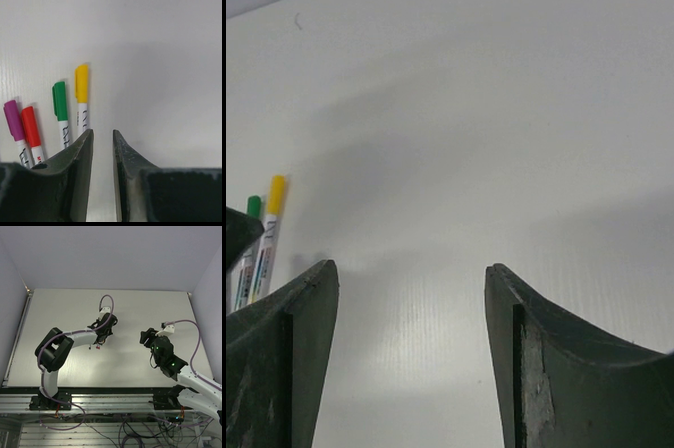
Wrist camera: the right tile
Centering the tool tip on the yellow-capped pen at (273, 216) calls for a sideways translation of 0.144 metres left.
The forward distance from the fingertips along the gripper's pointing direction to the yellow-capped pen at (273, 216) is 0.186 metres.
